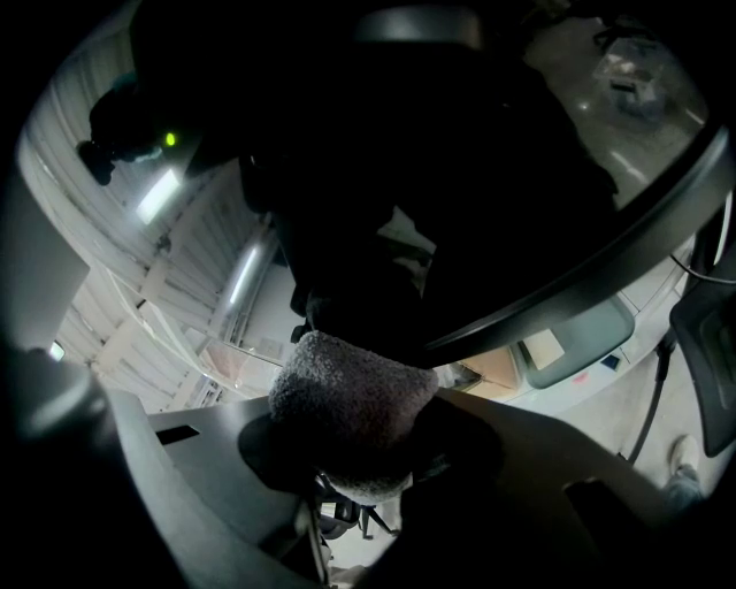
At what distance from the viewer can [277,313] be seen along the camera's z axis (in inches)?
168.29

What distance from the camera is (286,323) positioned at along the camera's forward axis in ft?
13.909

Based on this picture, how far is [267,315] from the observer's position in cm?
420.7

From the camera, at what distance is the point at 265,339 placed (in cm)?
402.2

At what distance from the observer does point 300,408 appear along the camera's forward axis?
0.214 ft

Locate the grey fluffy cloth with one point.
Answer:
(350, 415)

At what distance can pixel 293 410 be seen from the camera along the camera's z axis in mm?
65
